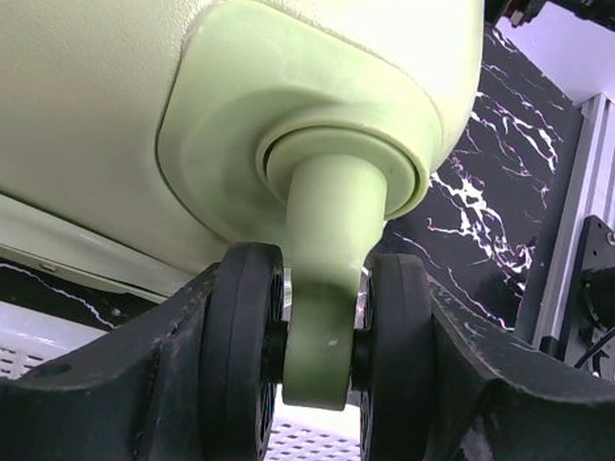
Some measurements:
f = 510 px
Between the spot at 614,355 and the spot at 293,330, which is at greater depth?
the spot at 614,355
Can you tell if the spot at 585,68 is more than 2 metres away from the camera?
nope
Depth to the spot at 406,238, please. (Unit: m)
~0.434 metres
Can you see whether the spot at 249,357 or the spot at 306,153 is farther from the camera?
the spot at 306,153
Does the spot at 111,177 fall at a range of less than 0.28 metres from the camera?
yep
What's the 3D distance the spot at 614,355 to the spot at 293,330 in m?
~0.502 metres
